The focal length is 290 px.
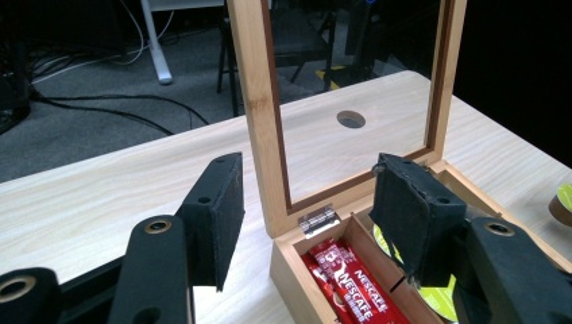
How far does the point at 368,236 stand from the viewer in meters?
0.26

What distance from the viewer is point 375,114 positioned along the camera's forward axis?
0.28 m

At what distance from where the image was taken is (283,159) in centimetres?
23.3

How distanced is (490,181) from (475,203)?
0.499 ft

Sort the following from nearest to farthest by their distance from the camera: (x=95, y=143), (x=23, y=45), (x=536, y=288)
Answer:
(x=536, y=288) < (x=95, y=143) < (x=23, y=45)

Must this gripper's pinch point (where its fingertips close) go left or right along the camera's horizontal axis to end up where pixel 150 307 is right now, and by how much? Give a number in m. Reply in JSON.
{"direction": "left", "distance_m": 0.032}

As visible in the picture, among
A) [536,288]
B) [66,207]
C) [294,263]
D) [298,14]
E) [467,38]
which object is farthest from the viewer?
[467,38]

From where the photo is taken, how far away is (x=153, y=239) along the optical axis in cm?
6.4

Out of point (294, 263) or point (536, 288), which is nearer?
point (536, 288)

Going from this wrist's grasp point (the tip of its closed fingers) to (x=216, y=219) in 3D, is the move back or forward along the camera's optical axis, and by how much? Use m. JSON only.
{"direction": "back", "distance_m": 0.039}

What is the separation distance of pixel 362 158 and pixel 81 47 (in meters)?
1.84

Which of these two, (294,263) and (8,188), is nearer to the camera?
(294,263)

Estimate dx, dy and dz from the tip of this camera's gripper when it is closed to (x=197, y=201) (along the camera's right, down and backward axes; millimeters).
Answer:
(-32, 3, 39)

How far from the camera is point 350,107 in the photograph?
25.7 cm

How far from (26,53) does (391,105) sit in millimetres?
2056

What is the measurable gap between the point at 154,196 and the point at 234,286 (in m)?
0.15

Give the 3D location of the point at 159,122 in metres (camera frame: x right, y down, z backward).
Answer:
(-0.605, -0.192, -1.401)

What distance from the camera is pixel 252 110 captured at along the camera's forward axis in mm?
204

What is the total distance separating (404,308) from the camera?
0.814 ft

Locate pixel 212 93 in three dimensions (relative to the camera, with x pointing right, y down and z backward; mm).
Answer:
(-402, -373, -1598)

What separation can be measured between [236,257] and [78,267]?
0.517ft

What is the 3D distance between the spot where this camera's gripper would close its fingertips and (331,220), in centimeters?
16.9

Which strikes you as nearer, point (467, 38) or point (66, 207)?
point (66, 207)

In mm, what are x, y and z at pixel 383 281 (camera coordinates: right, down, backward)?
(88, 107, -262)

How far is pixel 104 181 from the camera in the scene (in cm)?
36.9

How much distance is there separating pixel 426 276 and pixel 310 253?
0.675ft

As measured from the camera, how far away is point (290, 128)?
0.23m
